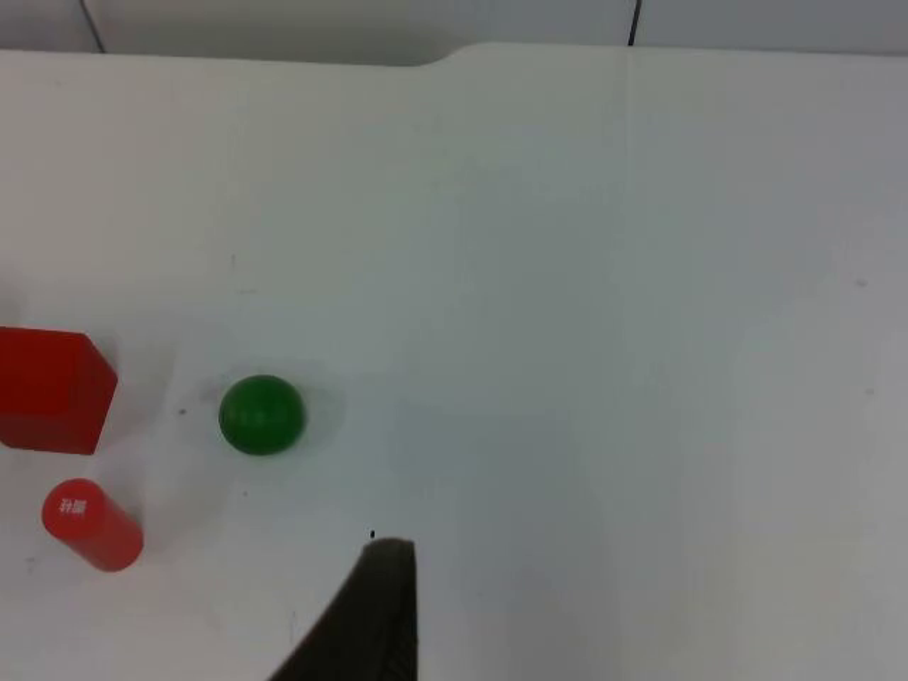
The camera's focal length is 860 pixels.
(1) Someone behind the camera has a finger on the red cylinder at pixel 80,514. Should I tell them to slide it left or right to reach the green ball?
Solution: Right
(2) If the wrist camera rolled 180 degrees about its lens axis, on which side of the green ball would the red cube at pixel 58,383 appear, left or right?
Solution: Right
